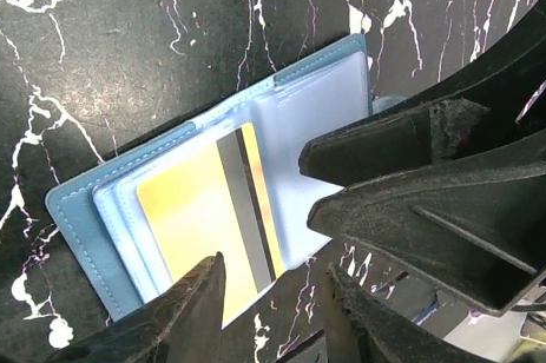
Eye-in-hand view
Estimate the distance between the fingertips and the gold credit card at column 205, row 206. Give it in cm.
I'd put it at 4.5 centimetres.

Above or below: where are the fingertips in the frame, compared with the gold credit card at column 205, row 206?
The fingertips appear below the gold credit card at column 205, row 206 in the frame.

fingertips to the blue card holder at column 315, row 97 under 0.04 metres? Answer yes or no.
No.

